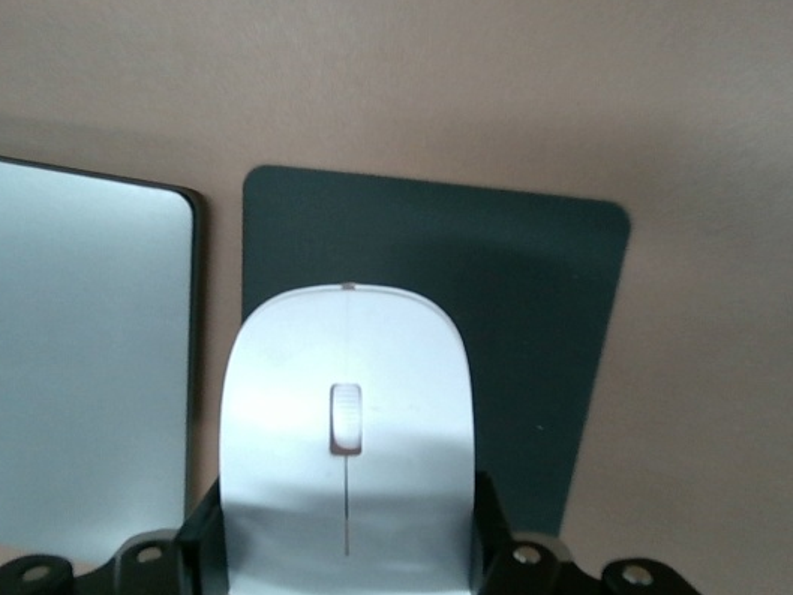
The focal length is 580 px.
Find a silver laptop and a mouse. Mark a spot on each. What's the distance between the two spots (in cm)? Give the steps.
Silver laptop: at (50, 278), depth ≈ 25.9 cm
Mouse: at (347, 433), depth ≈ 12.6 cm
Gap across the image ≈ 14.8 cm
Depth gap = 25.9 - 12.6 = 13.3 cm
Straight-line distance = sqrt(gap across the image^2 + depth gap^2) = sqrt(14.8^2 + 13.3^2) = 19.9 cm
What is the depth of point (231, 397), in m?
0.128
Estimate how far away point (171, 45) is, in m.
0.233
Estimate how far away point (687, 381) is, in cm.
25.9
